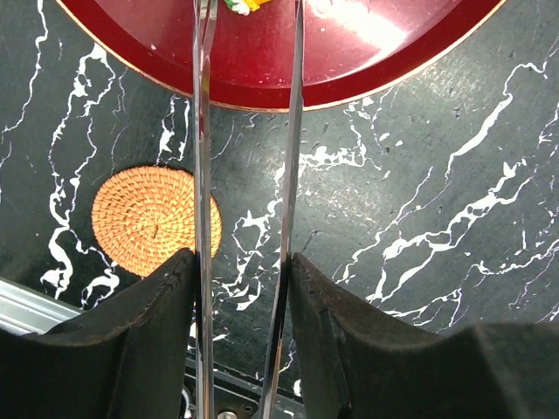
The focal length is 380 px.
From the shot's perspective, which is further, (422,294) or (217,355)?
(217,355)

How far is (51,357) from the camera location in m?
0.041

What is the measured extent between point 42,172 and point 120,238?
0.076m

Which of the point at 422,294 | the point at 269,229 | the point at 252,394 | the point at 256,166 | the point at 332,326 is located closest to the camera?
the point at 332,326

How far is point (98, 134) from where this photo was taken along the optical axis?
0.839 ft

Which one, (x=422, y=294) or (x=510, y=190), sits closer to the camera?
(x=510, y=190)

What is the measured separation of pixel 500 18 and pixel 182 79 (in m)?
0.193

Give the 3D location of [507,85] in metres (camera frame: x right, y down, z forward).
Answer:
(0.145, -0.079, 0.252)

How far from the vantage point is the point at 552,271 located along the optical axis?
31.7 cm

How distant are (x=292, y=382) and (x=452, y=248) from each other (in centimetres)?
19.7

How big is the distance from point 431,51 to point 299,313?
0.595ft

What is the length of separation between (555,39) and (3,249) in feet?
1.385

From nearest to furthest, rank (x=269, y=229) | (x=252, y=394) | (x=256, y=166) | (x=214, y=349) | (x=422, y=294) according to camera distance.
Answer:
(x=256, y=166) < (x=269, y=229) < (x=422, y=294) < (x=214, y=349) < (x=252, y=394)

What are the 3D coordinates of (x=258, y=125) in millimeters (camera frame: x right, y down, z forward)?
(-14, -57, 257)

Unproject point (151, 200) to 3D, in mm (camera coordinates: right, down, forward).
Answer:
(-95, -7, 273)

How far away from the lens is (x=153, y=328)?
0.076 meters

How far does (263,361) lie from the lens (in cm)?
35.5

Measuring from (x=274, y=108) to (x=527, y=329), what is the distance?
0.679ft

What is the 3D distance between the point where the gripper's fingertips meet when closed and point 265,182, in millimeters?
133

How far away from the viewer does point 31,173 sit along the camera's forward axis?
0.266 m

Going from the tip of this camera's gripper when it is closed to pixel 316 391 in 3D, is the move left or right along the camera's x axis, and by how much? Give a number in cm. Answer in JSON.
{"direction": "right", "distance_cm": 2.4}

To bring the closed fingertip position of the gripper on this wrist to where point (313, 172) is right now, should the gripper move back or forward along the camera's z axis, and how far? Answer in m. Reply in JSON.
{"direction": "forward", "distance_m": 0.126}

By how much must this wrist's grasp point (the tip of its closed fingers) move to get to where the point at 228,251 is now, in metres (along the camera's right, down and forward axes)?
(-0.026, 0.015, 0.152)

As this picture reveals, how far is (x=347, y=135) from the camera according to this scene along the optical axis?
263 mm

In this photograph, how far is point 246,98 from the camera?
231mm

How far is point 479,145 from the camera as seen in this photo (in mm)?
269

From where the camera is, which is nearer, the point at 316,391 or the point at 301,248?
the point at 316,391
